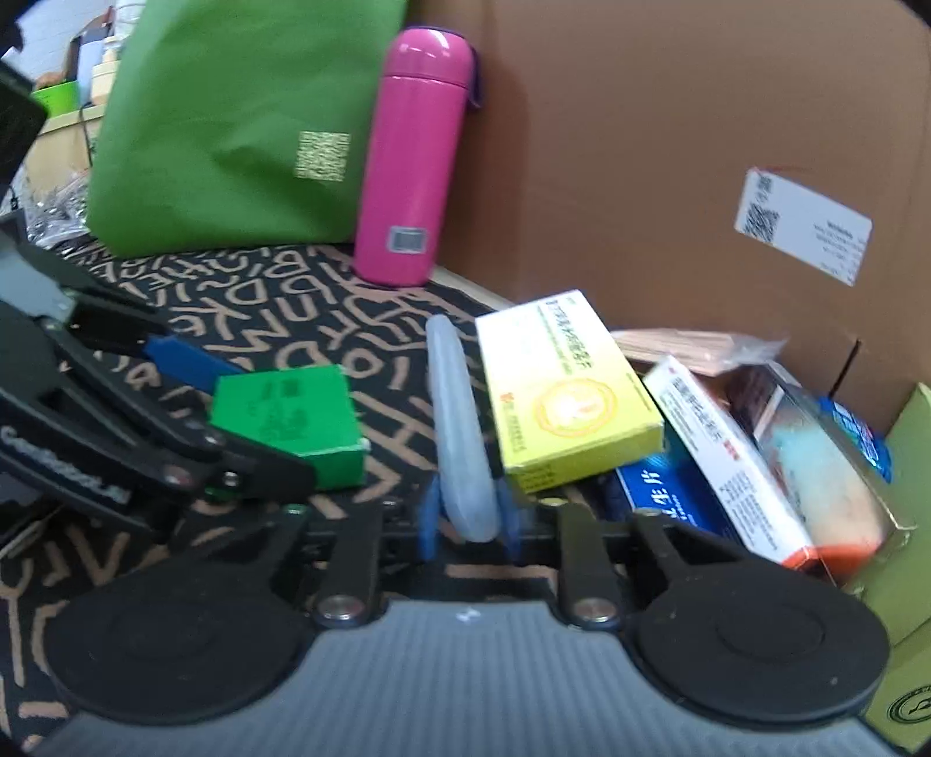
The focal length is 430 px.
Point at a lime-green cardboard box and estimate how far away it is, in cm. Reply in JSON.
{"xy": [574, 411], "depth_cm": 17.3}
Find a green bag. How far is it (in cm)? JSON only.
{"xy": [234, 135], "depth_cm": 28.0}
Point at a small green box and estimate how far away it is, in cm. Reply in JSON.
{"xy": [298, 411], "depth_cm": 16.0}
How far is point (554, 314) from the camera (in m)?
0.234
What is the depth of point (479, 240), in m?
0.339
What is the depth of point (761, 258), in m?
0.197
